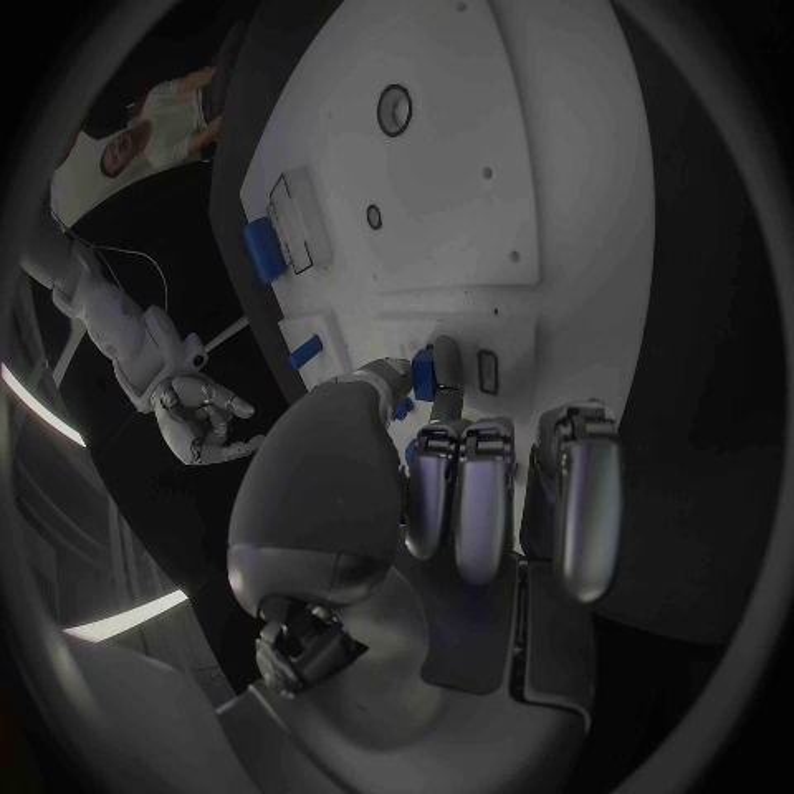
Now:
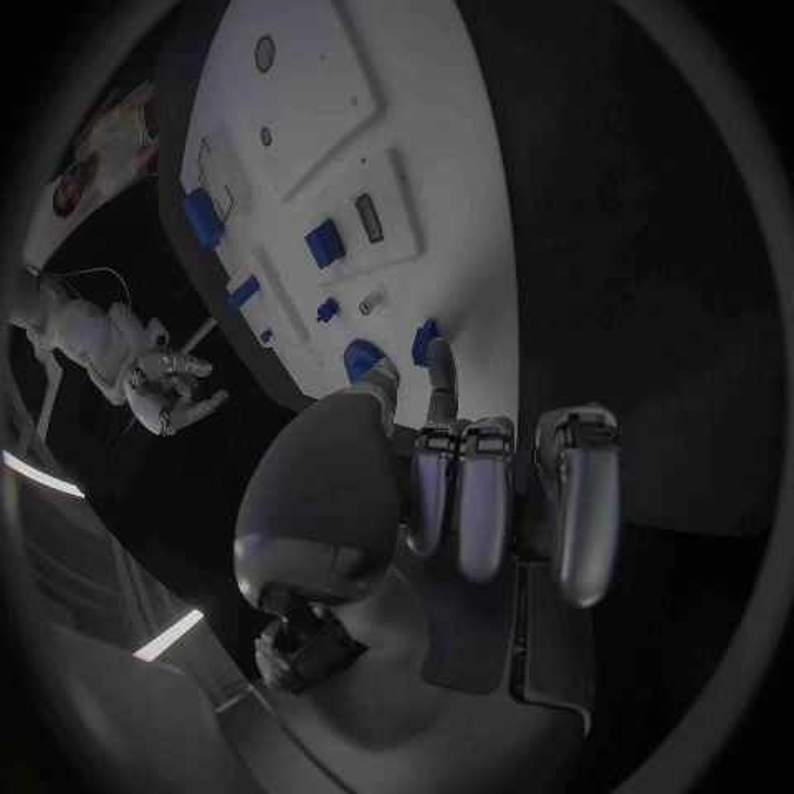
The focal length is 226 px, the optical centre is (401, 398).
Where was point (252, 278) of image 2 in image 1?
[315, 338]
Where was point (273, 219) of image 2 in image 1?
[357, 296]
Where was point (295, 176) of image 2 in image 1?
[405, 281]
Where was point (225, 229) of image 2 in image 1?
[291, 275]
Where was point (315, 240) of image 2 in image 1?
[423, 371]
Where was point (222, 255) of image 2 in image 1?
[279, 292]
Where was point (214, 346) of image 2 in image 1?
[242, 345]
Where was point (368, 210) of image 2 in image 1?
[489, 367]
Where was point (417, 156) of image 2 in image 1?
[556, 340]
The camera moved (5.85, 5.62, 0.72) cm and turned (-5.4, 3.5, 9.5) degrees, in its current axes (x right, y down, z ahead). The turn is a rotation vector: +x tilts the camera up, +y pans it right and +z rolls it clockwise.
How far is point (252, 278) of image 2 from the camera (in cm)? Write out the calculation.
Same point in image 1: (315, 338)
Lens distortion: too large to triangulate
Depth ≈ 21.8 cm
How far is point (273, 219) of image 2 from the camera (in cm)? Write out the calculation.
Same point in image 1: (357, 296)
Lens distortion: too large to triangulate
Depth ≈ 16.7 cm
